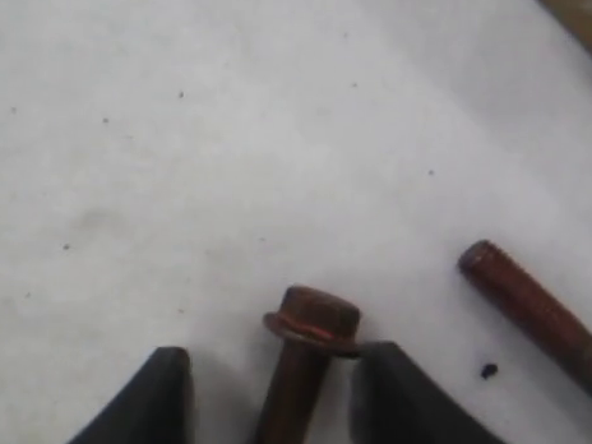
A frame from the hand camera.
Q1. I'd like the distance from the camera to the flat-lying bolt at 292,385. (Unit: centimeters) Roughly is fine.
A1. 13

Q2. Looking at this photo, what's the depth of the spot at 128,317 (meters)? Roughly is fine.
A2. 0.13

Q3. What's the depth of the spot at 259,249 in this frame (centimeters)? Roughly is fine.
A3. 13

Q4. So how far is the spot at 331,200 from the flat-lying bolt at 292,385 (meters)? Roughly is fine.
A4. 0.04

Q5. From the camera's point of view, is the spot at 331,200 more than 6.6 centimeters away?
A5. yes

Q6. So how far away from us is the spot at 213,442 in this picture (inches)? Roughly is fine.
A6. 5

